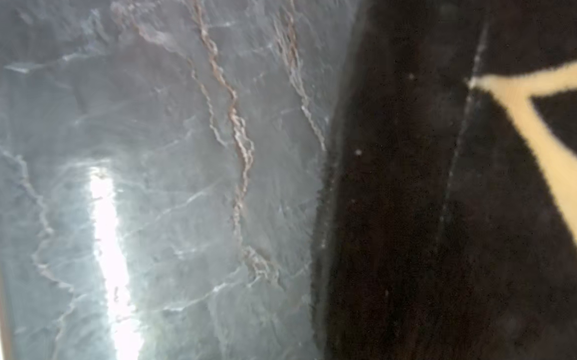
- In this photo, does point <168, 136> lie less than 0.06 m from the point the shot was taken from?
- No.
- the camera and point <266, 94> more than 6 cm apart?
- Yes.
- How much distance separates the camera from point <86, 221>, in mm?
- 104 mm.
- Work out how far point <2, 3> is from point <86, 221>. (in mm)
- 63 mm.
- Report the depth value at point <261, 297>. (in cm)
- 10.5 cm.
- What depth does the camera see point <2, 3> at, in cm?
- 11.1 cm.
